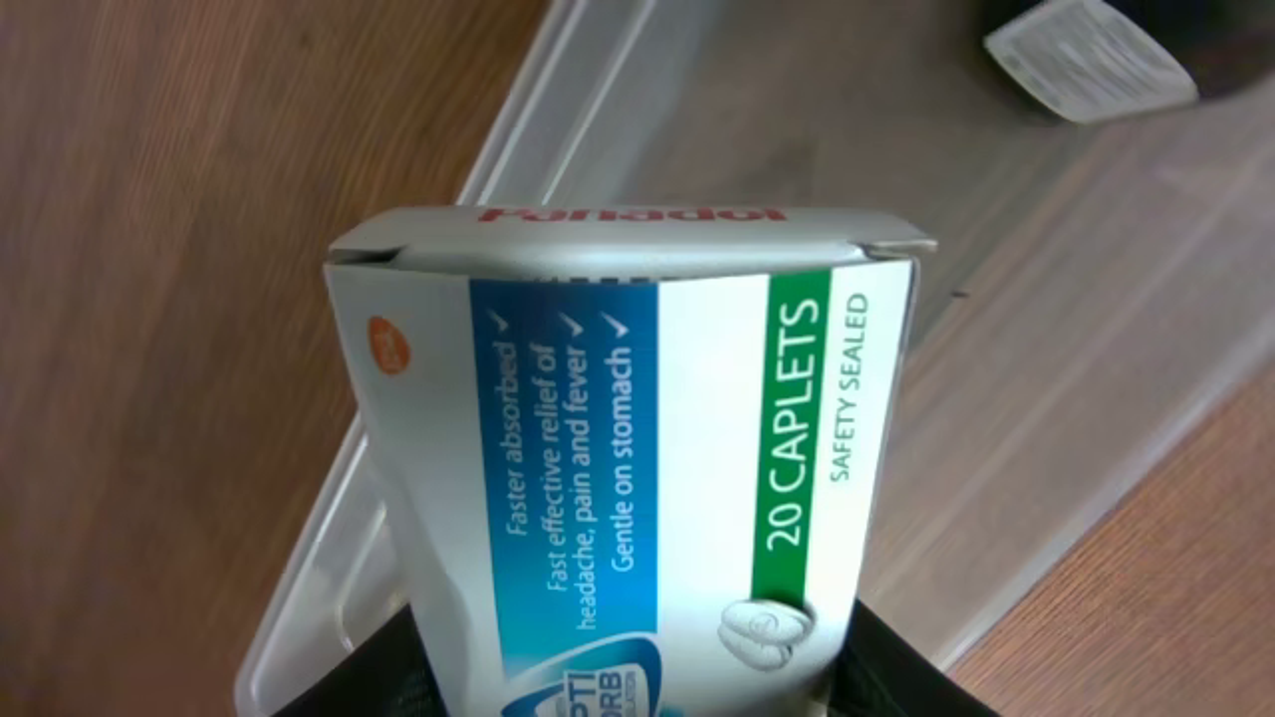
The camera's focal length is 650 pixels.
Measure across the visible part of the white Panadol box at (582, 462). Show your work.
True size ≈ 4.8 cm
Edges: (374, 461), (878, 464)
Apparent size = √((878 − 374)² + (464 − 461)²) = 504 px
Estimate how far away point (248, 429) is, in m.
0.28
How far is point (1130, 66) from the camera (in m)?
0.14
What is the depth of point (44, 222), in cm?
27.0
